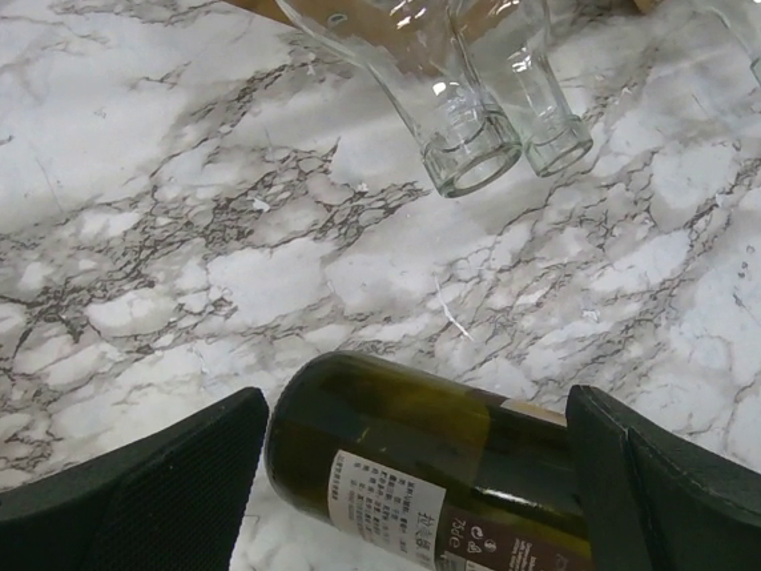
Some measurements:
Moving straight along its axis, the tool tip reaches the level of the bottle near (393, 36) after 3.9 inches.
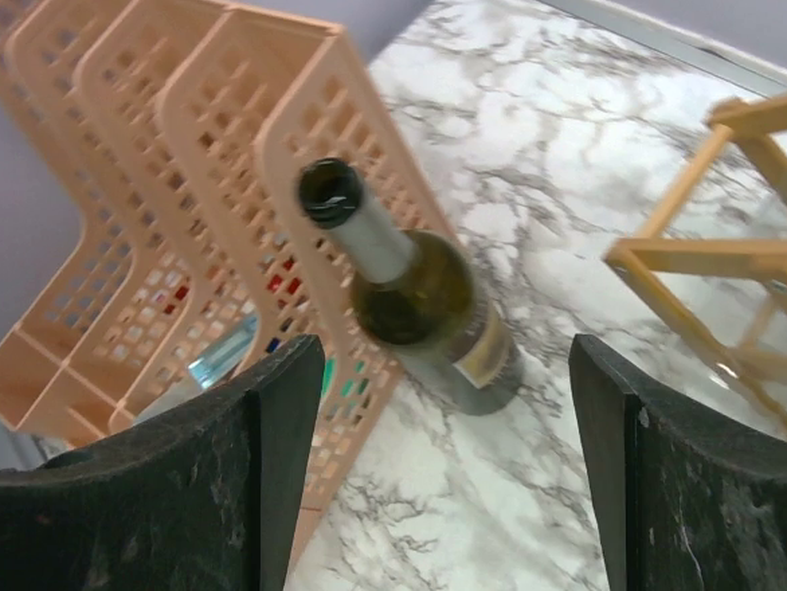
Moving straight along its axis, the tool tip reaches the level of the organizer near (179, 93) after 8.1 inches.
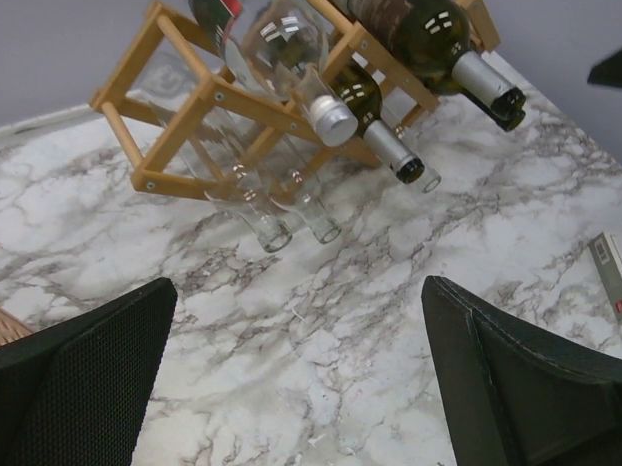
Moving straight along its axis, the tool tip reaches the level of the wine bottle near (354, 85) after 12.8 inches.
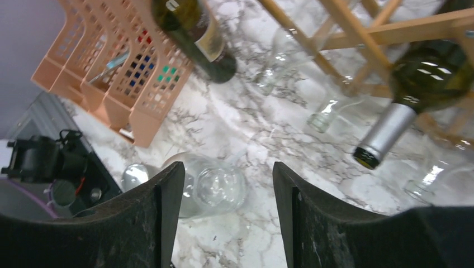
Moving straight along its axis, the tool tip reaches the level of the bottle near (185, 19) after 9.9 inches.
